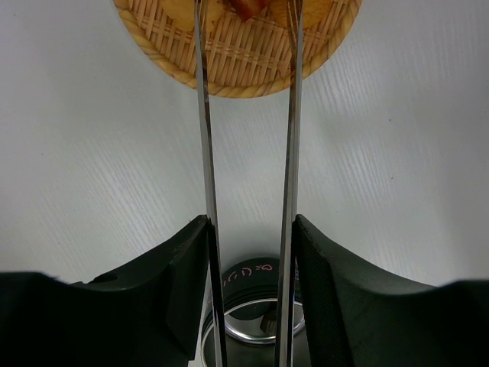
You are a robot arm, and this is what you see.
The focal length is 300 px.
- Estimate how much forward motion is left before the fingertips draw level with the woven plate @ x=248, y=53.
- ~13.8 cm.
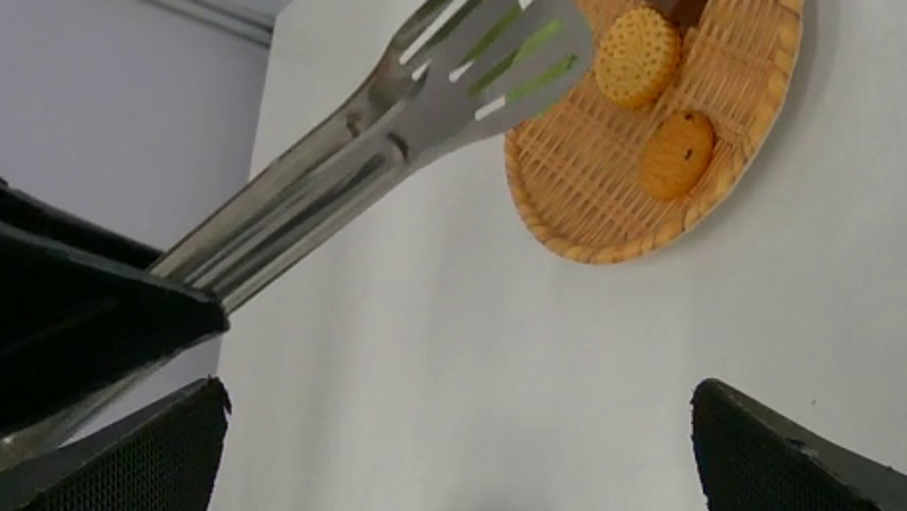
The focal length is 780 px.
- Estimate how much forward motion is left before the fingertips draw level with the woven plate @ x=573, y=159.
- ~22.7 cm.
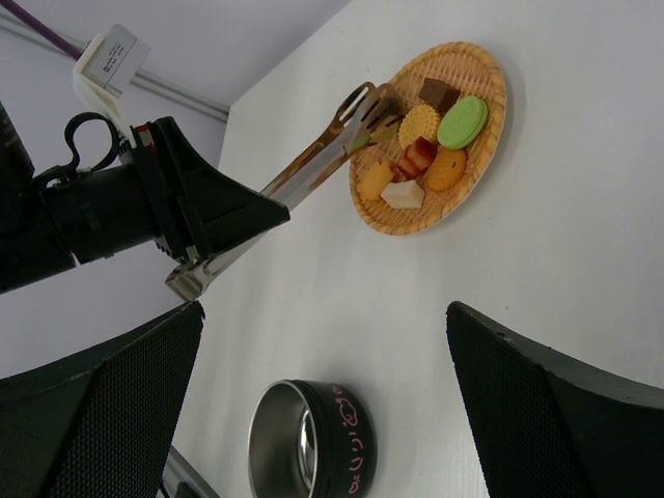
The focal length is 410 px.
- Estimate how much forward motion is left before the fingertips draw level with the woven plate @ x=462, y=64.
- ~26.9 cm.
